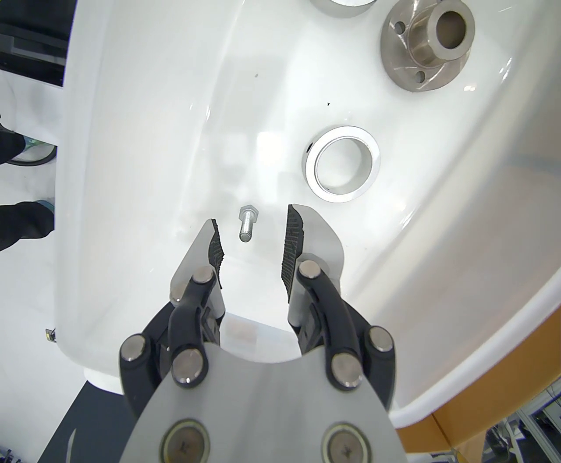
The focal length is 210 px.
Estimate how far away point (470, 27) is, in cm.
9.3
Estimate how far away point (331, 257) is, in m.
0.10
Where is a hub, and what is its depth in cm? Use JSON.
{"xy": [427, 48], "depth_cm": 9.9}
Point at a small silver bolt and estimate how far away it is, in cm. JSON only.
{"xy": [247, 222], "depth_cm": 15.0}
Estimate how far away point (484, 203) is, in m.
0.15
